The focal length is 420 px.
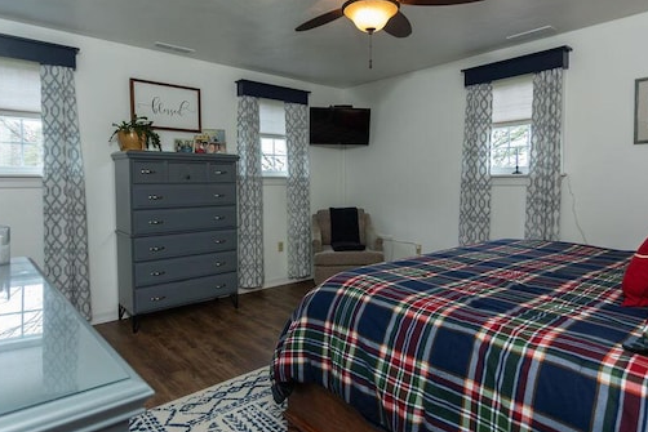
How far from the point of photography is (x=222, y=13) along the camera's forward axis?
2.96m

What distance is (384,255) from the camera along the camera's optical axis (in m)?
4.66

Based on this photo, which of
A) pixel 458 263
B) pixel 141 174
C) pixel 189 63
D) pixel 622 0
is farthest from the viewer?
pixel 189 63

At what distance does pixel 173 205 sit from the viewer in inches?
142

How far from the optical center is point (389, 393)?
1.46 meters

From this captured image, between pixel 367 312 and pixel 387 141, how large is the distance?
11.7 feet

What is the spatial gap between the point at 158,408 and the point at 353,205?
357cm

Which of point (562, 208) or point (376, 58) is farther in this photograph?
point (376, 58)

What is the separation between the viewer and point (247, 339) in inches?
129

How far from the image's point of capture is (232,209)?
3.97 metres

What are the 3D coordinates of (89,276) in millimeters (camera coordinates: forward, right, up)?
(3632, -2001, -514)

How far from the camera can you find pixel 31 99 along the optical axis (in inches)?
130

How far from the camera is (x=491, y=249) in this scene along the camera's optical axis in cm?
259

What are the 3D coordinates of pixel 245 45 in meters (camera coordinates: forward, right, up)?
(3.68, -0.70, 1.53)

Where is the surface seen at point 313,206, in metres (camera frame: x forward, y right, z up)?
(5.21, -0.13, 0.12)

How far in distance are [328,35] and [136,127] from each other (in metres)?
1.81

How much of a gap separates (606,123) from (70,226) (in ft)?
14.4

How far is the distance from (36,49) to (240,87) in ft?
5.77

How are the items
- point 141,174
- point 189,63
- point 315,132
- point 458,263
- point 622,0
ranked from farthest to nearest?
point 315,132 > point 189,63 > point 141,174 > point 622,0 > point 458,263

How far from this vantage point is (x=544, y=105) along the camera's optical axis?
3.43 metres

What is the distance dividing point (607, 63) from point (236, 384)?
11.7ft

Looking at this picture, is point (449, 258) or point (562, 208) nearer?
point (449, 258)
